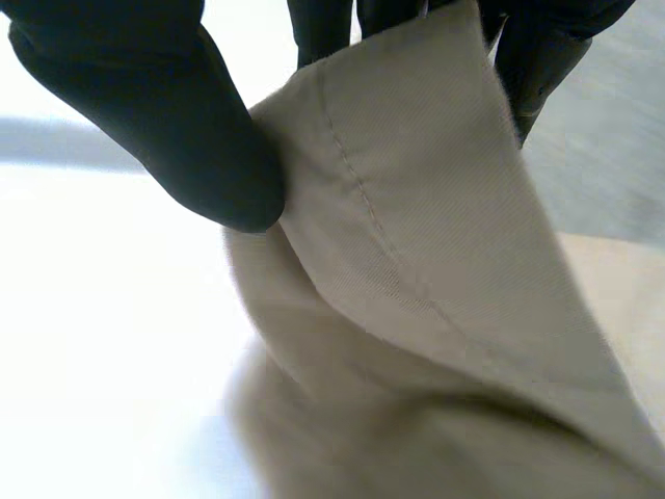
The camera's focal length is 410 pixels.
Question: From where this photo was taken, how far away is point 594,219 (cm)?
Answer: 55.5 cm

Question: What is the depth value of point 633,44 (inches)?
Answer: 20.1 in

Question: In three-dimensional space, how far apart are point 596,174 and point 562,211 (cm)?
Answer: 6.5 cm

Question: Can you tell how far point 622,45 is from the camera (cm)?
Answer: 51.9 cm

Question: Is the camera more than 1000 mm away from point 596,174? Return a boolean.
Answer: False

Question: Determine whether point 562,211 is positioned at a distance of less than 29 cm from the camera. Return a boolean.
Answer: False

